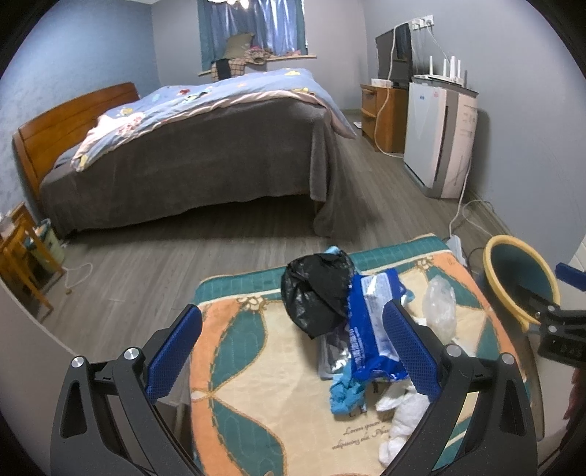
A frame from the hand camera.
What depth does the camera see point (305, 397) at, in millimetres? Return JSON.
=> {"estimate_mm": 245}
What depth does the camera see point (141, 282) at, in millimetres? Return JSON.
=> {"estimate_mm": 720}
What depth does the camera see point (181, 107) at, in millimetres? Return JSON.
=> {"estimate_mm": 673}
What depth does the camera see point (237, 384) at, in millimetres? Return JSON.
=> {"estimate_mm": 261}
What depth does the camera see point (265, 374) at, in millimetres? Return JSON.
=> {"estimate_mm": 273}
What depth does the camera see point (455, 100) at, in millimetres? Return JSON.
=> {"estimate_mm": 647}
